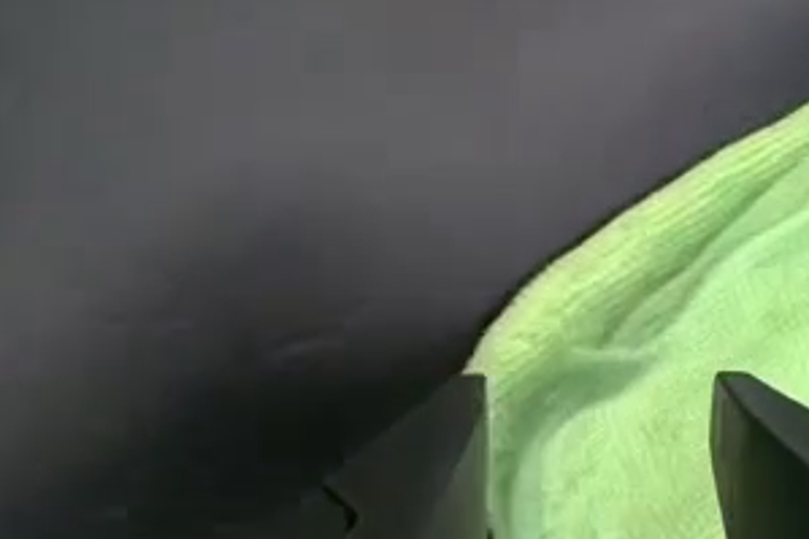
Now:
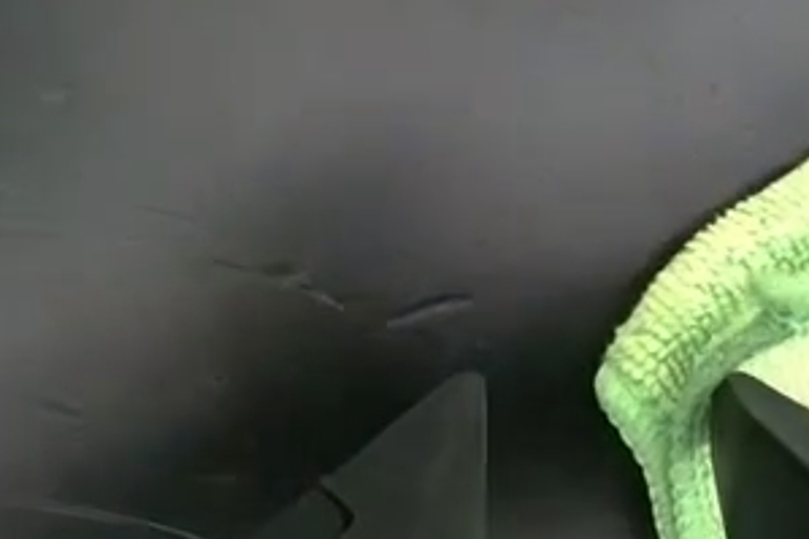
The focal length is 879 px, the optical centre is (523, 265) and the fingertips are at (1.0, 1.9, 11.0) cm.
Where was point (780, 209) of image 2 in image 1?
[592, 261]
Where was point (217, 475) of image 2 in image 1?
[114, 512]
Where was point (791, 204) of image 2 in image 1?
[602, 256]
